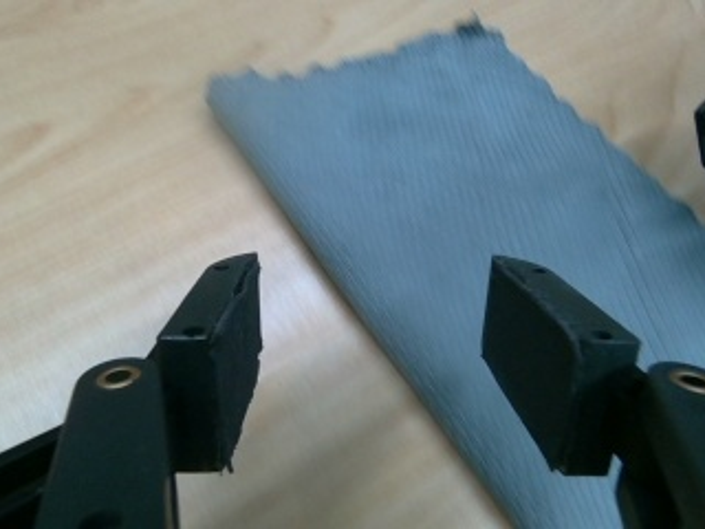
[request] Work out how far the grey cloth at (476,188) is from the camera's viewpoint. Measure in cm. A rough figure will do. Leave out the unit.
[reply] 16
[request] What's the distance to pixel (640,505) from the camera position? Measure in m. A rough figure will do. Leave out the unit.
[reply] 0.06
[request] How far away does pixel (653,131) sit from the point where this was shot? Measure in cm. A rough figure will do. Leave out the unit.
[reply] 19
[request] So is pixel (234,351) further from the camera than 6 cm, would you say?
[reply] Yes.
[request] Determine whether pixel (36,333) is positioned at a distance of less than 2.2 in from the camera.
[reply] No.
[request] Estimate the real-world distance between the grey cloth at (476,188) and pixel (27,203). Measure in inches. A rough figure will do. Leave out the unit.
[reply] 6
